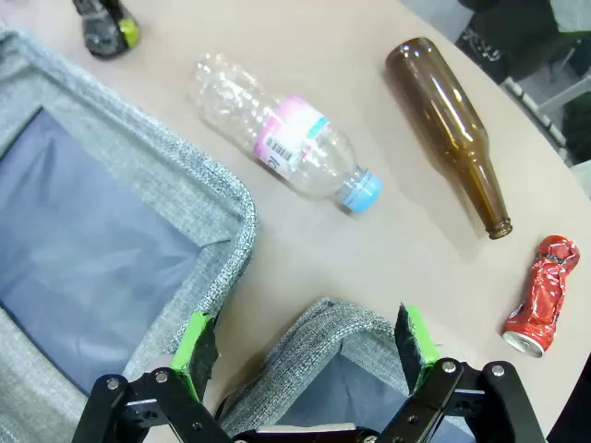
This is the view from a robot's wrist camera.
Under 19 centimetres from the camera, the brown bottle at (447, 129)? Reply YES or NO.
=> NO
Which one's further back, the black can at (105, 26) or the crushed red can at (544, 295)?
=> The crushed red can
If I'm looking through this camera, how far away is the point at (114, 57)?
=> Approx. 26.3 centimetres
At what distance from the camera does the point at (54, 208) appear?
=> Approx. 23.3 centimetres
